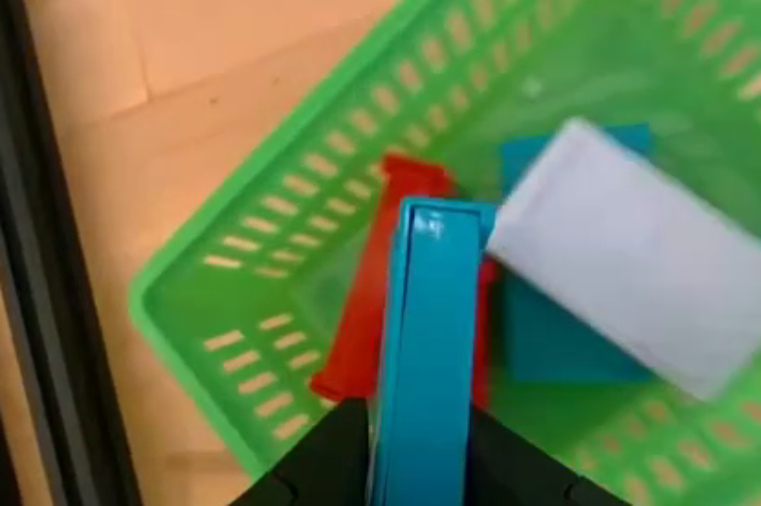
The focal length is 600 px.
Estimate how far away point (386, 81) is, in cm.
13.1
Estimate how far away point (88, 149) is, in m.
0.208
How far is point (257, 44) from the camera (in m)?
0.187
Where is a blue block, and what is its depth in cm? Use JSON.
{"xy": [554, 349], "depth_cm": 15.1}
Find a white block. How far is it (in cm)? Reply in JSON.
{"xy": [607, 235], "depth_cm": 13.1}
